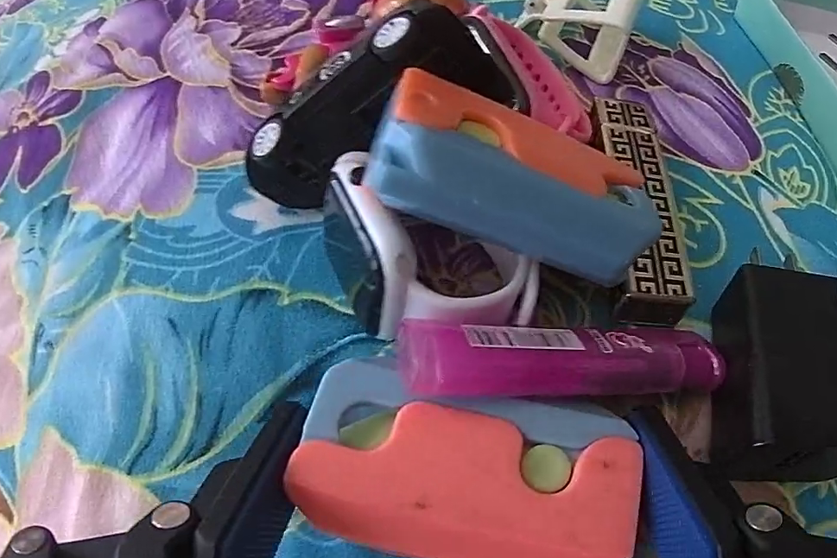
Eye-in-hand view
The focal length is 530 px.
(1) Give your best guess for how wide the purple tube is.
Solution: 1.4 cm
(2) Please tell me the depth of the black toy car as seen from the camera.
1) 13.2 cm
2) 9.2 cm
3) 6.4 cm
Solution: 1
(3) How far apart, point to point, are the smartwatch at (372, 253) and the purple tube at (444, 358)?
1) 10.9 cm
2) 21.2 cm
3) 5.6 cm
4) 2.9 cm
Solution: 4
